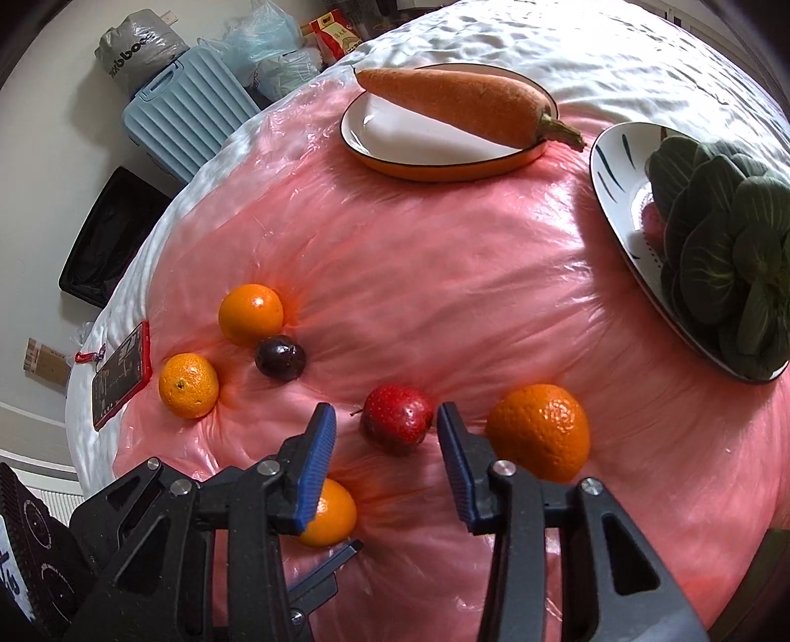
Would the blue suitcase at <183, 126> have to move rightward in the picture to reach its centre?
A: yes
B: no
A
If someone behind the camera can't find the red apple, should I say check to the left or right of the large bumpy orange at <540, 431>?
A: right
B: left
B
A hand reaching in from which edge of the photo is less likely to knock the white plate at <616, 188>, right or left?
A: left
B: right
A
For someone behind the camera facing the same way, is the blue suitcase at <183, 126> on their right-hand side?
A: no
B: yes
A
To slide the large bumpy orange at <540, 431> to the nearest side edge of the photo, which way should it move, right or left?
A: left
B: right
B
